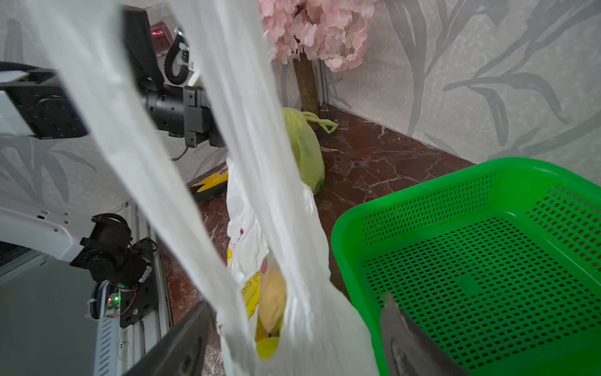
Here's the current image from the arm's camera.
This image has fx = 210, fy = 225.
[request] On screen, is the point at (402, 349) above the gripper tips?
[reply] No.
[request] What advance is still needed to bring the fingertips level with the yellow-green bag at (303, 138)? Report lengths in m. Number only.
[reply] 0.399
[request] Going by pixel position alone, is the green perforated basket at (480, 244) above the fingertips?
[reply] Yes.
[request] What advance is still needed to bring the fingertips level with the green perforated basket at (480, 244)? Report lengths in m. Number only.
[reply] 0.227
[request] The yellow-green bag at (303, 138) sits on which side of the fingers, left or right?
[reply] right
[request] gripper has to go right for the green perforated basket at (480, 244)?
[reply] Yes.
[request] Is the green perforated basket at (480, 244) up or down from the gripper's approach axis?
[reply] down
